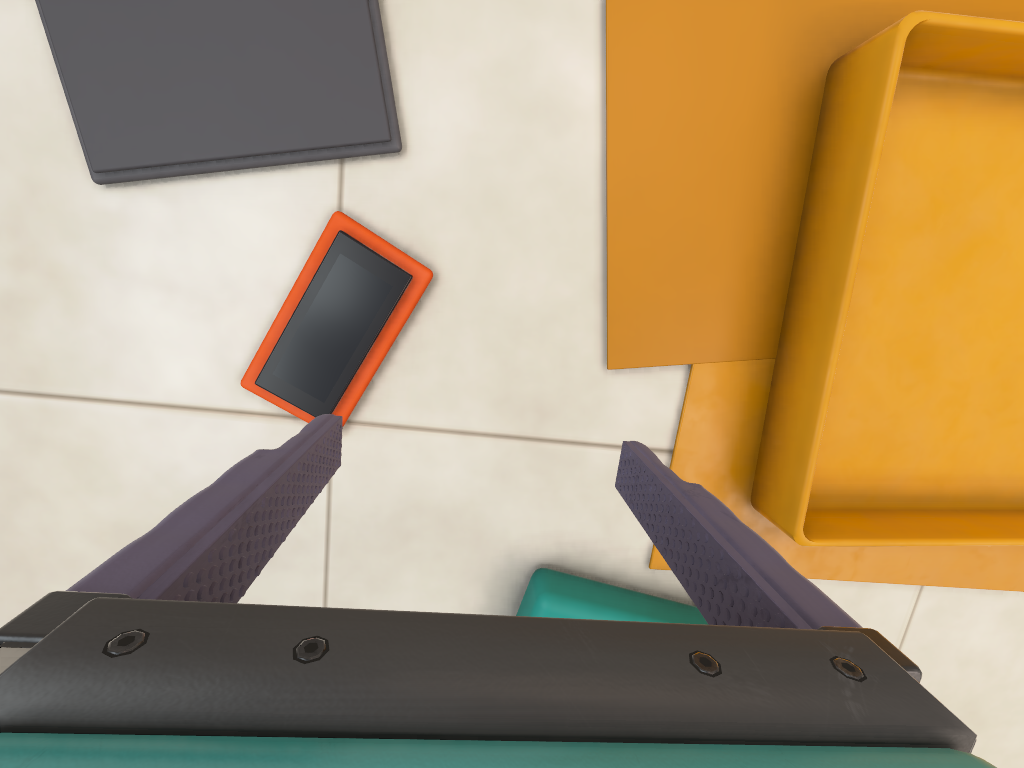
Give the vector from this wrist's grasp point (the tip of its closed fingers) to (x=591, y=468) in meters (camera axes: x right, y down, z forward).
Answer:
(0.085, 0.045, 0.194)

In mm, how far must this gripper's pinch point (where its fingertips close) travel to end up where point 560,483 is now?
211

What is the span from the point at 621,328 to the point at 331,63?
28.4 centimetres

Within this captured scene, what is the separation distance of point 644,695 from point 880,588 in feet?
1.841

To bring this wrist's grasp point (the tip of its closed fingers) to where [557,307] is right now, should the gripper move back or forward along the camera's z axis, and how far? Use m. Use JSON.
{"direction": "forward", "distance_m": 0.160}

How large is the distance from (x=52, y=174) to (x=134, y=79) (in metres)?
0.095

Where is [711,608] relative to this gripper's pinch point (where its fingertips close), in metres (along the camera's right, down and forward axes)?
(0.070, 0.032, -0.079)

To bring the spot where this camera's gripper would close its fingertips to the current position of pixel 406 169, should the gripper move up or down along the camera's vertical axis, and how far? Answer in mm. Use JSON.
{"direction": "up", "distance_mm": 194}

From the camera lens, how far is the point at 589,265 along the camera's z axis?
0.360 metres

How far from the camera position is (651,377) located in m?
0.385

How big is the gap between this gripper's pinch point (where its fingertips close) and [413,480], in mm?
204

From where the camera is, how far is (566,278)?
0.360 m

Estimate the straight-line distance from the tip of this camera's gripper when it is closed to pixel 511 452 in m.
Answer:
0.187

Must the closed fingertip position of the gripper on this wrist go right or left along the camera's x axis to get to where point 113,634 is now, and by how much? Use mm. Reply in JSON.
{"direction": "left", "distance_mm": 42}

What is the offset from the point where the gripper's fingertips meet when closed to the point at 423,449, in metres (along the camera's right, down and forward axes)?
(-0.064, 0.025, 0.177)

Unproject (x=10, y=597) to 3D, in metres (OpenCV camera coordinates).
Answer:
(-0.435, 0.185, 0.383)

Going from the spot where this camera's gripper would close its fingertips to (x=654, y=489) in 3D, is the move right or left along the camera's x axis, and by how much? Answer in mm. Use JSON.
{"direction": "right", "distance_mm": 67}

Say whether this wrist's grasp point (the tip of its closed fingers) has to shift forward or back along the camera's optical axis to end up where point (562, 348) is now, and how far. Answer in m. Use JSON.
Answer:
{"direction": "forward", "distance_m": 0.168}

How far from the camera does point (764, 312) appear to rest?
37.4 cm

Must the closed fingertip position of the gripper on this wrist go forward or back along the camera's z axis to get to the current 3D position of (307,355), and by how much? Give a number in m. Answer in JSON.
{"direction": "forward", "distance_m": 0.136}
